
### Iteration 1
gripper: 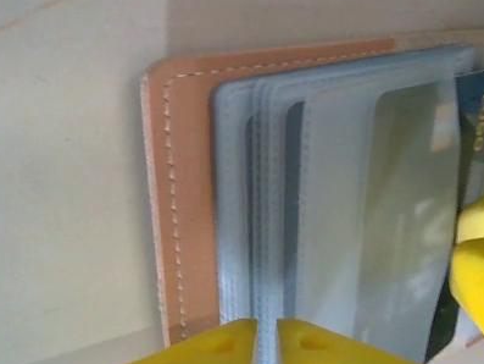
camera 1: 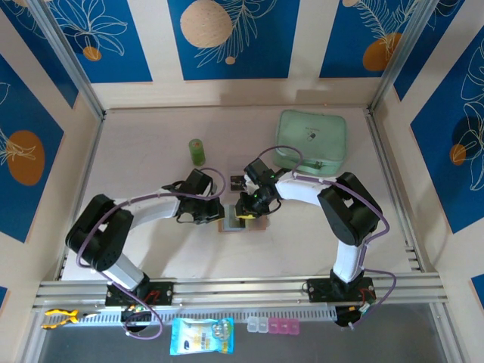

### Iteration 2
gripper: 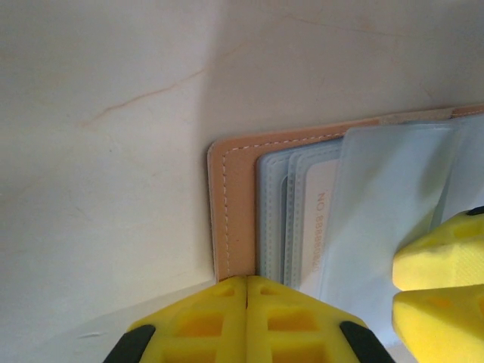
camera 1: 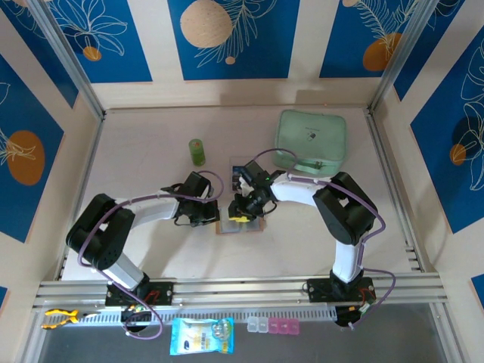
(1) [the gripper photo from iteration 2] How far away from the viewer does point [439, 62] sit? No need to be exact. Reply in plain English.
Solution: 108 mm.
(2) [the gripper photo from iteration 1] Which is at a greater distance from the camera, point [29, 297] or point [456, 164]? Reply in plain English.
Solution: Point [456, 164] is more distant.
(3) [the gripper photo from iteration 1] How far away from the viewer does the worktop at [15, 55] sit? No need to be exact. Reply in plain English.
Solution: It's roughly 70 mm from the lens.
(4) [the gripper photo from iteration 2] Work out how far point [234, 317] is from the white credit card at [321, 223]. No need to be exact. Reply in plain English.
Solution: It comes to 45 mm.
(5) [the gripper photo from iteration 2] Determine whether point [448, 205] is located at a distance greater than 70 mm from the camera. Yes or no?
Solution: Yes
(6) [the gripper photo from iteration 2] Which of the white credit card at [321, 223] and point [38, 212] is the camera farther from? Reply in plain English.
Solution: Farther: the white credit card at [321, 223]
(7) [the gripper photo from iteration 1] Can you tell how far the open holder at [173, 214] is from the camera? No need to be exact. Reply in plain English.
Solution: Looks like 87 mm.
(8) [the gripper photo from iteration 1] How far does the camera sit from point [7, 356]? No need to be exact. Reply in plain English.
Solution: 86 mm, roughly.
